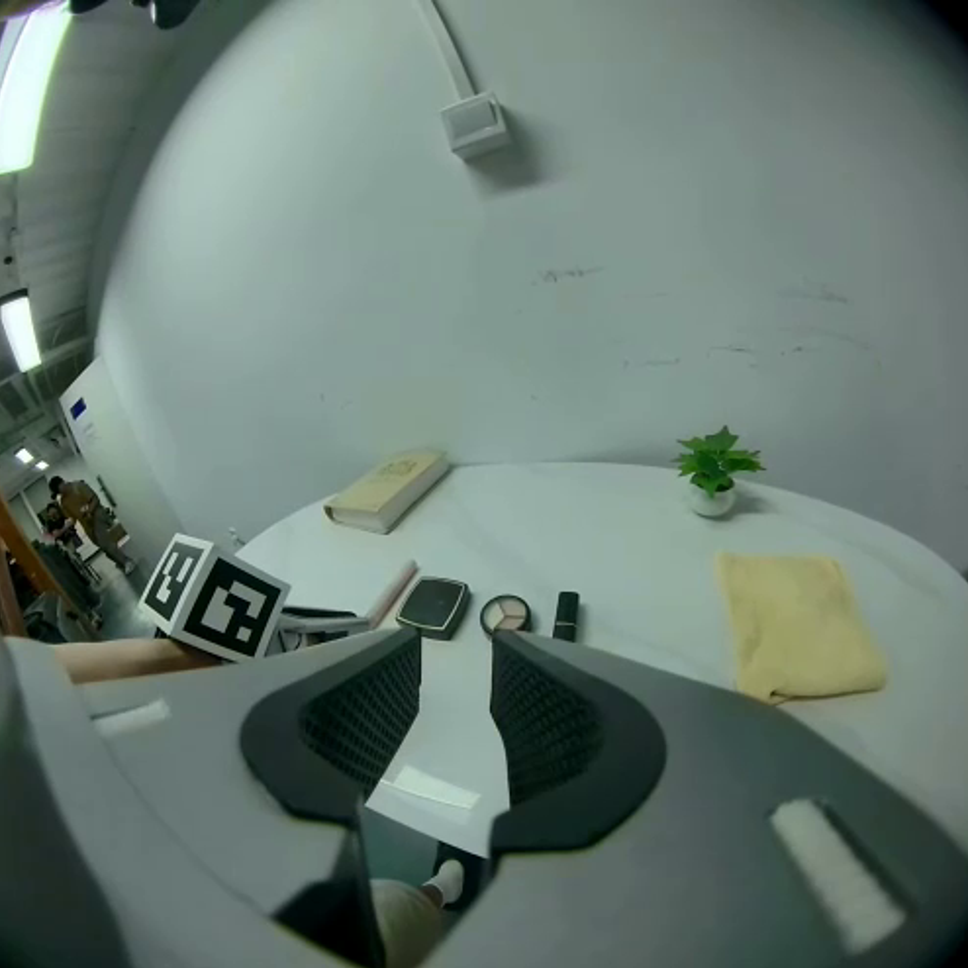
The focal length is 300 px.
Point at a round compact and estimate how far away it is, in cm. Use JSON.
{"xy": [508, 612], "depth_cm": 27.4}
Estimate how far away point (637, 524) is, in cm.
35.2
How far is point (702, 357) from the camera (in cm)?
36.6
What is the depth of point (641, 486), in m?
0.415
